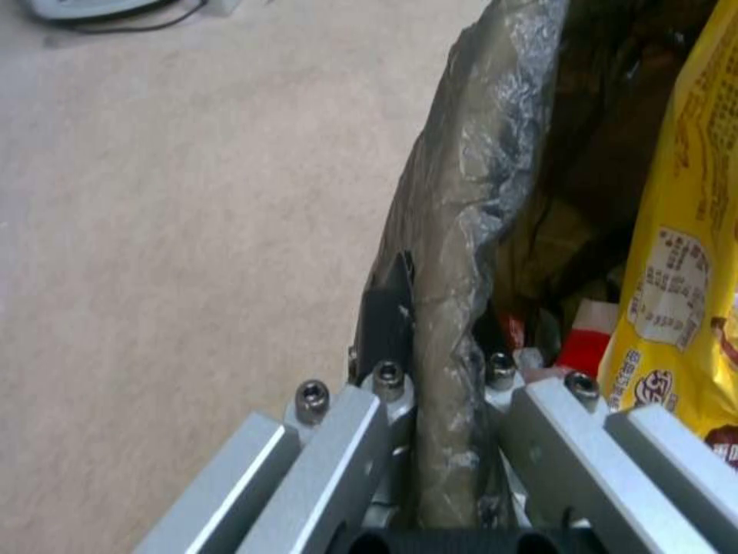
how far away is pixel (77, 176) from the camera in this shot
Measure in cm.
73.3 cm
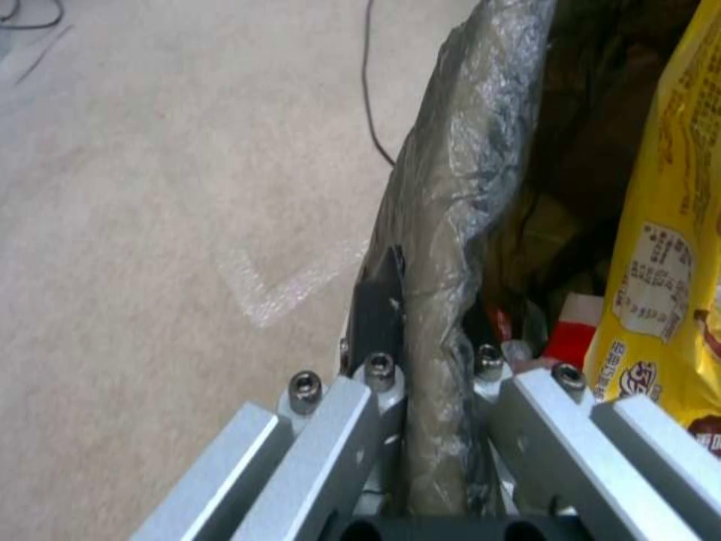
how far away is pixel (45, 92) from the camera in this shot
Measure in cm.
87.2 cm
